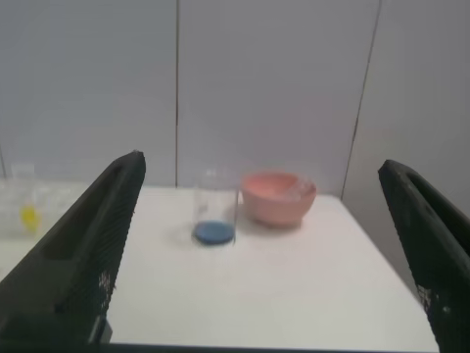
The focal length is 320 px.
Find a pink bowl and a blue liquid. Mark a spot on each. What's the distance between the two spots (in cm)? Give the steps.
Pink bowl: at (278, 210), depth ≈ 56.0 cm
Blue liquid: at (214, 231), depth ≈ 53.2 cm
Offset across the image ≈ 11.5 cm
Depth offset = 56.0 - 53.2 = 2.8 cm
Distance = √(offset across the image² + depth offset²) = √(11.5² + 2.8²) = 11.8 cm
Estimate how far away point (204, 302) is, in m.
0.412
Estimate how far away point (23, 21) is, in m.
0.627
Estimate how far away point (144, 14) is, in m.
0.627
